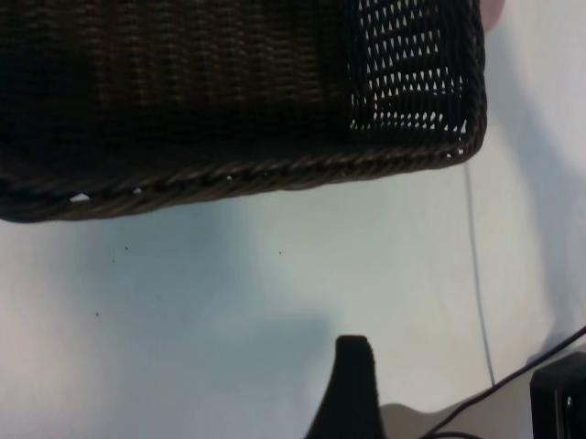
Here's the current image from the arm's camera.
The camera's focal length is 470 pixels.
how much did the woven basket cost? can't tell from the photo
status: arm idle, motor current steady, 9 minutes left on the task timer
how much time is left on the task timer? 9 minutes
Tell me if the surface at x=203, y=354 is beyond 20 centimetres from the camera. yep
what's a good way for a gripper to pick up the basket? grip the rim firmly and lift slowly
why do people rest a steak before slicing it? resting helps the meat hold on to its juices when you cut it.
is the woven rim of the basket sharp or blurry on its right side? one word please sharp
